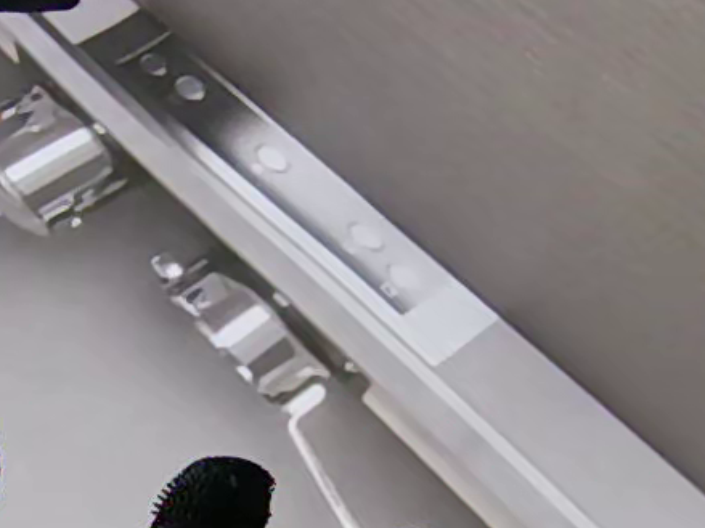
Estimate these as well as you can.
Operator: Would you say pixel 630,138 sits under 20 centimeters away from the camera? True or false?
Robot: false
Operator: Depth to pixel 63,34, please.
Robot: 73.1 centimeters
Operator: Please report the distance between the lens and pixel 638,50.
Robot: 29.8 centimeters
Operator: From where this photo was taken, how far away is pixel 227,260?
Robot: 60.8 centimeters
